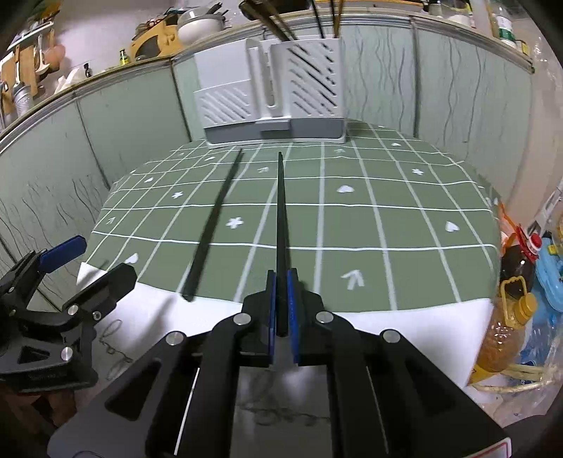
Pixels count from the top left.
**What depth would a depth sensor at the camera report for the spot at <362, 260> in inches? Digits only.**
5.5

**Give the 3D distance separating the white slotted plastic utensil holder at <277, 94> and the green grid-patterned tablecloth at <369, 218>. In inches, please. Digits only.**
9.1

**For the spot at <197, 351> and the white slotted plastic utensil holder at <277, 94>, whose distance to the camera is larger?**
white slotted plastic utensil holder at <277, 94>

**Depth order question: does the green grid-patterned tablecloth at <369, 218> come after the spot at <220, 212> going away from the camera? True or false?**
false

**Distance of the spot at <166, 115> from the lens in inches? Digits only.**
28.9

